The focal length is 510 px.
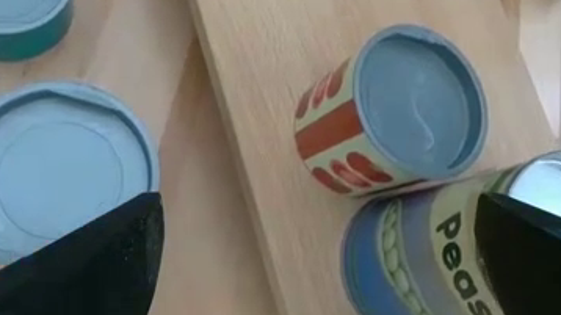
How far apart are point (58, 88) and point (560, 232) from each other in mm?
153

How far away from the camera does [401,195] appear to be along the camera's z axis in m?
0.218

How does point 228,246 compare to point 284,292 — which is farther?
point 228,246

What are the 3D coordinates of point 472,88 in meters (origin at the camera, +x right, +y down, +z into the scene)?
(0.081, -0.029, 0.211)

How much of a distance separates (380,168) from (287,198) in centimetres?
5.0

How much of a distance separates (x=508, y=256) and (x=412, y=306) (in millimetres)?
107

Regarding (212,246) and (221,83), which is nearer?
(221,83)

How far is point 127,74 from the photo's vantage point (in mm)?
259

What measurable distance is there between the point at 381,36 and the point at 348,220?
8.6cm

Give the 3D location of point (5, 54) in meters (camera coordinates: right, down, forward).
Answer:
(-0.128, -0.048, 0.230)

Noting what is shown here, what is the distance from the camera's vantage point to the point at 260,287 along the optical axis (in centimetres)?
26.3

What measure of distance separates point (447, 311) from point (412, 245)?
0.025m

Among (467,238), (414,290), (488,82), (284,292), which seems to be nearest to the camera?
(467,238)

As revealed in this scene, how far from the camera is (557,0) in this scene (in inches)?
15.94

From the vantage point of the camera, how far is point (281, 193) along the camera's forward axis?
0.227 meters

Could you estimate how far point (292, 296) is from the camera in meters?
0.219

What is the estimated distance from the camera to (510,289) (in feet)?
0.312

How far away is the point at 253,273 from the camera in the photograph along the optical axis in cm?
26.3

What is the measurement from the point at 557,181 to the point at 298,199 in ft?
0.344

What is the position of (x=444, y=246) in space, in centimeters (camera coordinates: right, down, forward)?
(5.6, 3.0, 17.4)

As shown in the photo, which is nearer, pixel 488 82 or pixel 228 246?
pixel 228 246

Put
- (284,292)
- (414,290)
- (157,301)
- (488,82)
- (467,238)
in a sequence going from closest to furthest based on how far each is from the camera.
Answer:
(467,238) < (414,290) < (284,292) < (157,301) < (488,82)

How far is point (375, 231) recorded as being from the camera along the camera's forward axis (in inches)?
8.37
